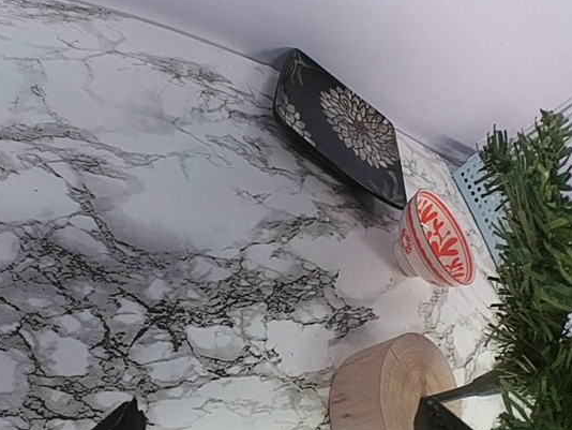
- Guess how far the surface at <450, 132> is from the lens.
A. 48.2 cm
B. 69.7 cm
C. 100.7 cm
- B. 69.7 cm
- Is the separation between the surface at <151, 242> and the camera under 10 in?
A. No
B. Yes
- B. Yes
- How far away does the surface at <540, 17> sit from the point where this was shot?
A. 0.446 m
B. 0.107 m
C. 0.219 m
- A. 0.446 m
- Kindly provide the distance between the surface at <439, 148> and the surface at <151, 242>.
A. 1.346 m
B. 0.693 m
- B. 0.693 m
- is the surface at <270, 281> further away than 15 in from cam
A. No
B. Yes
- A. No
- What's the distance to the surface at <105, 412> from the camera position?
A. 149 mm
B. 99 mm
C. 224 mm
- A. 149 mm
